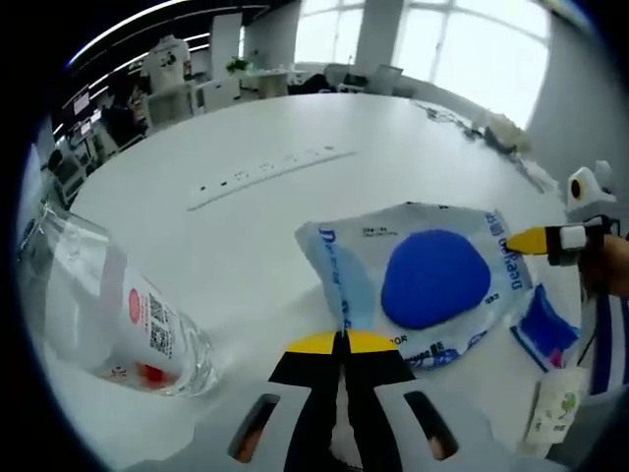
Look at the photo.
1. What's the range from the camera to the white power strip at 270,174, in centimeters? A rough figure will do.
Its depth is about 29 centimeters.
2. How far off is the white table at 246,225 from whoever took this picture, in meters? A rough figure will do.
0.22 meters.
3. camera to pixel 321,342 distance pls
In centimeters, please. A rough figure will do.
It's 10 centimeters away.
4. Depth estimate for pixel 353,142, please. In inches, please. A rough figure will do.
I'd estimate 16 inches.
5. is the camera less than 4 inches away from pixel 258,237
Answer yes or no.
No.
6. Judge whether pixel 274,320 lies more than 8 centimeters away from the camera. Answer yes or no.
Yes.
